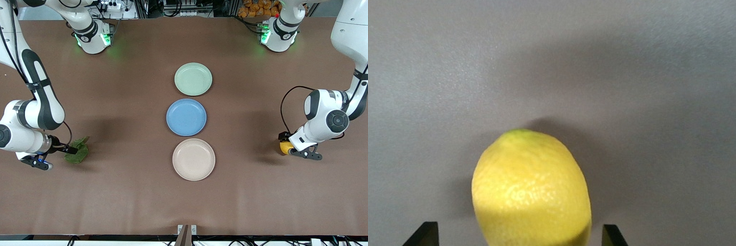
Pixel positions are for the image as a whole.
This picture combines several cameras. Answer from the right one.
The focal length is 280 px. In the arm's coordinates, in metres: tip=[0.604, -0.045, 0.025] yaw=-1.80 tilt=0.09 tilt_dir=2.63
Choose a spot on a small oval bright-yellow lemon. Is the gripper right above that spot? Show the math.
Small oval bright-yellow lemon: at (532, 201)
Spot straight below the gripper: (520, 237)
Error right in the image: about 0.010 m
Error up in the image: about 0.038 m
Image right, in the arm's axes = (cos(yaw), sin(yaw)) = (cos(-1.80), sin(-1.80)) = (-0.227, -0.974)
Image up, in the arm's axes = (-sin(yaw), cos(yaw)) = (0.974, -0.227)
Move = error right * image right + error up * image up = 0.010 * (-0.227, -0.974) + 0.038 * (0.974, -0.227) = (0.035, -0.018) m
New position = tip + move = (0.604, -0.045) + (0.035, -0.018) = (0.639, -0.063) m
Distance to move = sqrt(0.035^2 + (-0.018)^2) = 0.039 m
Lined up (within 0.02 m)? 0.039 >= 0.02, so no
